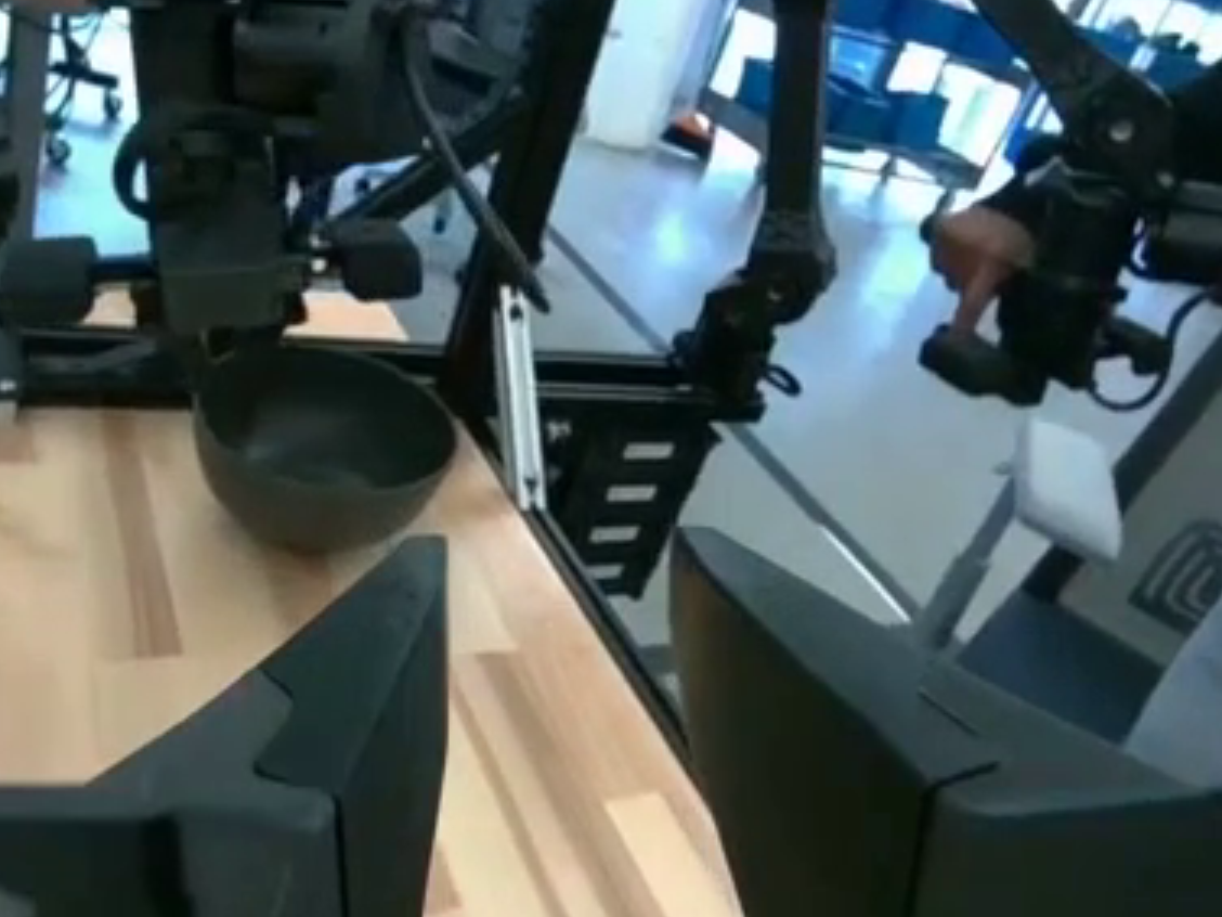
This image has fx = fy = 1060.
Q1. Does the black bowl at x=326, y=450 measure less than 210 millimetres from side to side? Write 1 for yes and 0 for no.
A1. 1

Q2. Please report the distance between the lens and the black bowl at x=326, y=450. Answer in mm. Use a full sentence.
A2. The black bowl at x=326, y=450 is at a depth of 640 millimetres.

